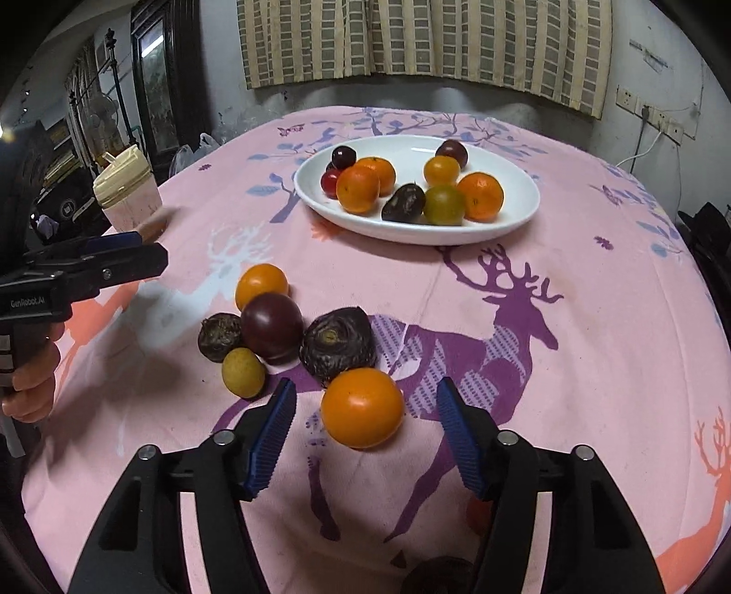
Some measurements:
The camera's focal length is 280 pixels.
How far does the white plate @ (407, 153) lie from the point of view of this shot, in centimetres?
Estimated at 33.0 cm.
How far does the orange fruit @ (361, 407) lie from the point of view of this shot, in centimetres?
Estimated at 10.9 cm.
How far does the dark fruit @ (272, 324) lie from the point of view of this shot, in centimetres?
Estimated at 14.2 cm.
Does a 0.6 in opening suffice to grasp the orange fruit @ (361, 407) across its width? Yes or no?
no
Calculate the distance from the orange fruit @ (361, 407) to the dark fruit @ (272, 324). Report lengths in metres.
That's roughly 0.065 m.
